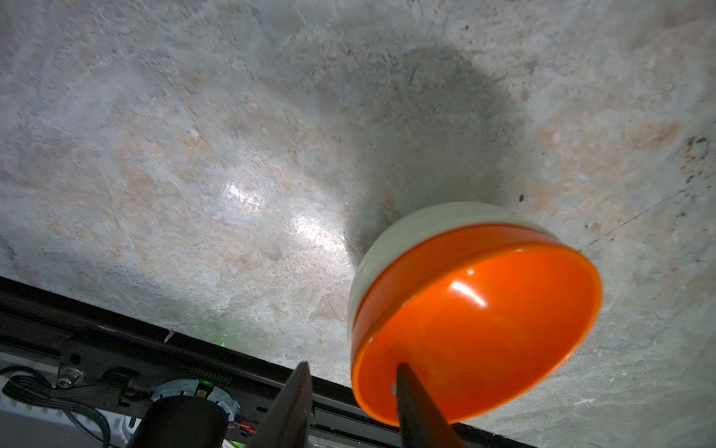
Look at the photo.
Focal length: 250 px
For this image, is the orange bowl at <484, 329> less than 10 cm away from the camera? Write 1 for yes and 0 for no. 0
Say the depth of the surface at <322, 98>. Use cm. 13
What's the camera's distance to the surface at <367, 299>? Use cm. 10
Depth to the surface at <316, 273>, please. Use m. 0.18
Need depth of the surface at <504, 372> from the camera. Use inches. 6
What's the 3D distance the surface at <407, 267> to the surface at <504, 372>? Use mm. 102
